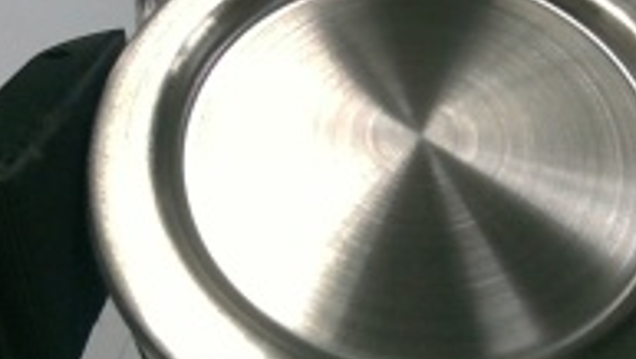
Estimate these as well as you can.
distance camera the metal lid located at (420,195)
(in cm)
roughly 7.9 centimeters
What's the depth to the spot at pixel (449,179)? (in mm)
roughly 80 millimeters
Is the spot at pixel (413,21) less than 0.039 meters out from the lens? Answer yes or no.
no
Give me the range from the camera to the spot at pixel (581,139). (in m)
roughly 0.081 meters
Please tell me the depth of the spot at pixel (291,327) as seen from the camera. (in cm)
roughly 7.1 centimeters
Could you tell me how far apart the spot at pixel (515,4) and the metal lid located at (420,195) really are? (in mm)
roughly 30 millimeters
